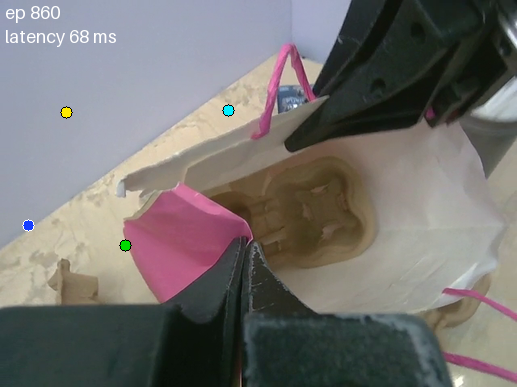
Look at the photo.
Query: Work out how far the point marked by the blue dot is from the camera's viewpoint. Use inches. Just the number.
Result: 20.4
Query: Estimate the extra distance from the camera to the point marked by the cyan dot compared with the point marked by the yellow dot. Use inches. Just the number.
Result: 7.9
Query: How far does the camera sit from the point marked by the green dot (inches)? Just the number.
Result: 19.1
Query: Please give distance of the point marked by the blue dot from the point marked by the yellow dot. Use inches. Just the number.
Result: 7.9
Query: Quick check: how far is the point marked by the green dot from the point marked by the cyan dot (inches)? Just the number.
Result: 14.1
